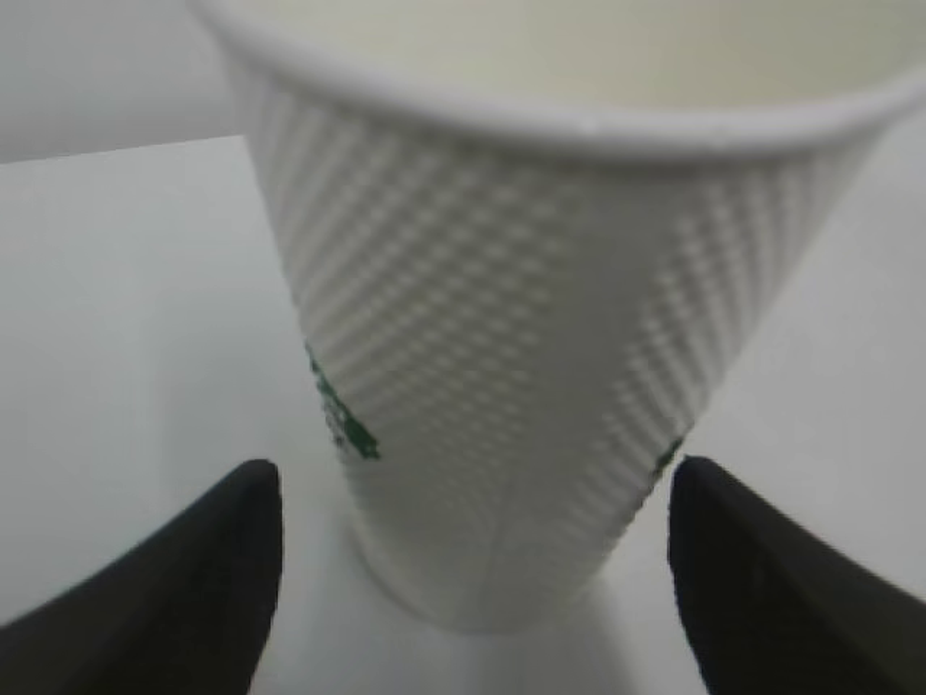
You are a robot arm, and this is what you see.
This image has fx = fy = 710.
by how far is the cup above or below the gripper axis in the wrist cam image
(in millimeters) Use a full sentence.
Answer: The up/down offset of the cup from the tool axis, in the tool frame, is 54 millimeters up.
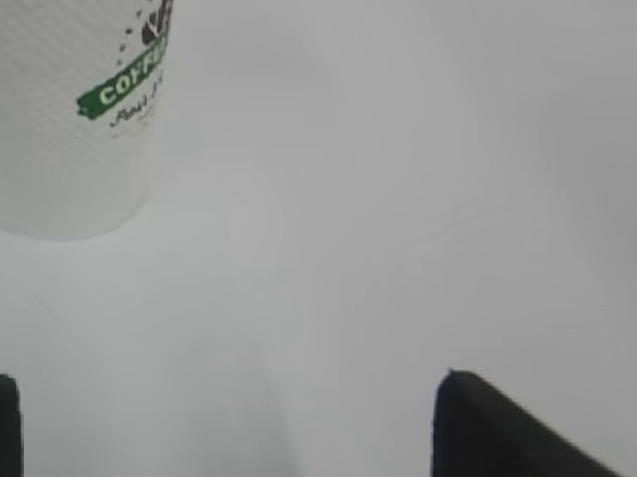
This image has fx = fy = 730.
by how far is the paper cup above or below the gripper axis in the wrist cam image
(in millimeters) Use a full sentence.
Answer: The up/down offset of the paper cup from the tool axis, in the tool frame, is 62 millimeters up.
